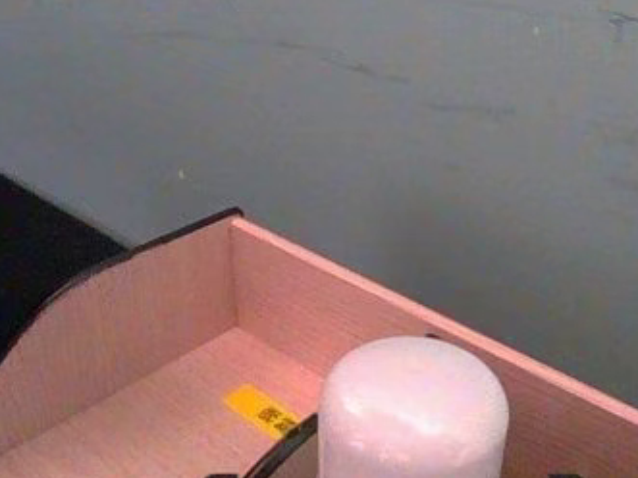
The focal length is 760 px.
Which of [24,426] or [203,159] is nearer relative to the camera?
[24,426]

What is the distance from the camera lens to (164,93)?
0.480m

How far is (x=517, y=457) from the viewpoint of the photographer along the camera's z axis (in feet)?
0.807

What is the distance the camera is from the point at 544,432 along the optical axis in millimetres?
233

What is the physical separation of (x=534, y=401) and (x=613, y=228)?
0.101 m

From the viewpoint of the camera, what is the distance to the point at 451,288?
0.372 m

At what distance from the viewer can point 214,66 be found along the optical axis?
1.429 ft

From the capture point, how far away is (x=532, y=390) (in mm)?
230

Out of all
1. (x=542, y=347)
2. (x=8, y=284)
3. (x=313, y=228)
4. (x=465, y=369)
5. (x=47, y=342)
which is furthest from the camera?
(x=8, y=284)

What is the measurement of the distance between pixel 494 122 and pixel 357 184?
0.092 meters

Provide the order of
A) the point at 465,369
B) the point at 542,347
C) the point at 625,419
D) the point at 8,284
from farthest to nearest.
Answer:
the point at 8,284, the point at 542,347, the point at 625,419, the point at 465,369

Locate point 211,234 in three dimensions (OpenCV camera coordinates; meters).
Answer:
(-0.043, -0.002, 0.310)

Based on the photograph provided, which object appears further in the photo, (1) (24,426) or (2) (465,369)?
(1) (24,426)

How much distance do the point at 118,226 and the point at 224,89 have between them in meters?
0.193

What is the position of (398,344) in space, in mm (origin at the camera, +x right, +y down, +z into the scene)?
(15, 20, 147)

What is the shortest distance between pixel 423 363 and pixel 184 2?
34.6cm

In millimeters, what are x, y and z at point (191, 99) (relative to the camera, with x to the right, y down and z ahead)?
(-76, -84, 463)

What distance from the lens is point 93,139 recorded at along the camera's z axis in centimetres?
56.4

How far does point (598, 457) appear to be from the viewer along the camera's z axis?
0.724 feet

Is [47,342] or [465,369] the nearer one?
[465,369]

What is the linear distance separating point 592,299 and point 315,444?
159mm

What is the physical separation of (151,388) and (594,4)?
0.223 m

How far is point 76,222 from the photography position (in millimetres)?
614
